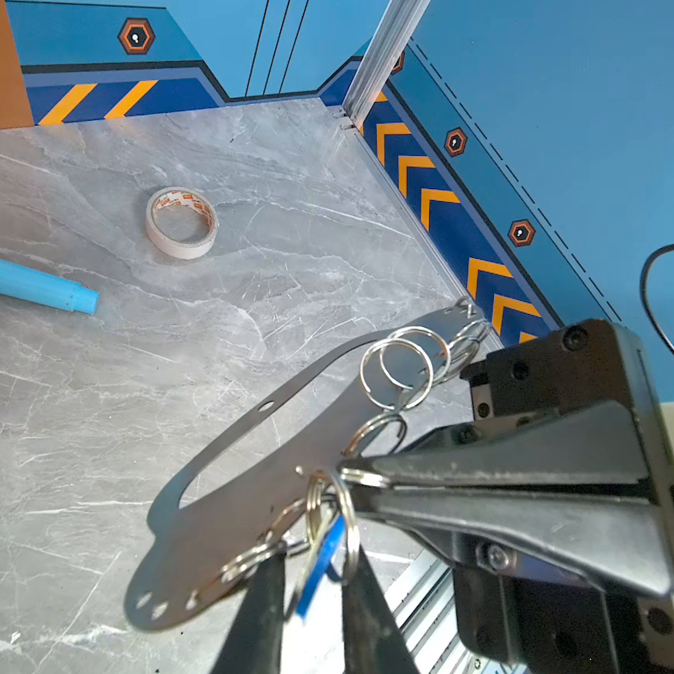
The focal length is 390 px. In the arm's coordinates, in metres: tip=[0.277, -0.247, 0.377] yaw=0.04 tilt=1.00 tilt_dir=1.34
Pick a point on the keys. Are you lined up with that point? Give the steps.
Keys: at (335, 531)
Going straight down, the gripper lands at: (311, 569)
Gap right in the picture ≈ 0.001 m
Gap up in the picture ≈ 0.007 m
Picture right, in the arm's axes = (cos(yaw), sin(yaw)) = (cos(0.04), sin(0.04)) = (0.999, 0.040)
Picture up, in the arm's axes = (-sin(yaw), cos(yaw)) = (-0.040, 0.999)
Move = gap right × picture right + gap up × picture up = 0.001 × (0.999, 0.040) + 0.007 × (-0.040, 0.999) = (0.001, 0.007) m
Target = tip + move = (0.277, -0.247) + (0.001, 0.007) = (0.278, -0.240) m
Length of the move = √(0.001² + 0.007²) = 0.007 m
Lined up (within 0.02 m)? 0.007 < 0.02, so yes
